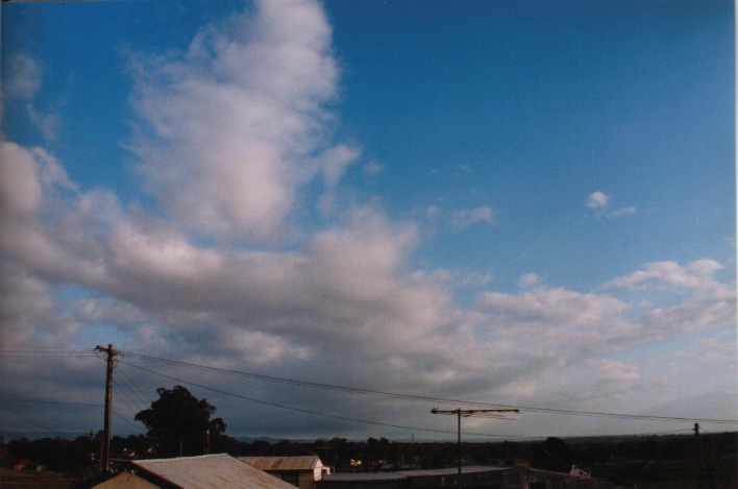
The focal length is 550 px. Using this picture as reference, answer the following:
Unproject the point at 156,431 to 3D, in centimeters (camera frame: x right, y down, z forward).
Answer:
(-2667, 2346, 6925)

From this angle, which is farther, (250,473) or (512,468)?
(512,468)

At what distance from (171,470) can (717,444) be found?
4233 cm

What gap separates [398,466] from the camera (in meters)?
72.1

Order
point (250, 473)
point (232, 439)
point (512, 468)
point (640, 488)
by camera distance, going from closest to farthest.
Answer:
point (250, 473), point (512, 468), point (640, 488), point (232, 439)

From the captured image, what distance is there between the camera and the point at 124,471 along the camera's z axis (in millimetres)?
20203

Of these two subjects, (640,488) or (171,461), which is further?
(640,488)

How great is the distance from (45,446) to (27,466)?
106 inches

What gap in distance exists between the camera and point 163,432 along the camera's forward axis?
68.9m

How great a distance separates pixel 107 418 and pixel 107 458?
2.50 meters

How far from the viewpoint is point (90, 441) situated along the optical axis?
61500 millimetres

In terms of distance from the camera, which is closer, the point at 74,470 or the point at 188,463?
the point at 188,463

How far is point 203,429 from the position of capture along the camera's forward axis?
6956cm

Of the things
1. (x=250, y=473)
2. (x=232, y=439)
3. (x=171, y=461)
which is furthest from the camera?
(x=232, y=439)

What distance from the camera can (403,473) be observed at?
46406mm

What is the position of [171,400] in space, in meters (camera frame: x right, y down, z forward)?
(-25.08, 19.85, 69.94)

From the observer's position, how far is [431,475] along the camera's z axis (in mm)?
42719

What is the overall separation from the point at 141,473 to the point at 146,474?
20 centimetres

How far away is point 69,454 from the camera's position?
213 feet

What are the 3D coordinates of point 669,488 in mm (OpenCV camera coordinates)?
(30946, 25100, 56688)

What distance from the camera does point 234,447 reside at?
77.1 meters

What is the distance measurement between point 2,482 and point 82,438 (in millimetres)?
63415

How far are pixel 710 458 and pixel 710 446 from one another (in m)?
1.53
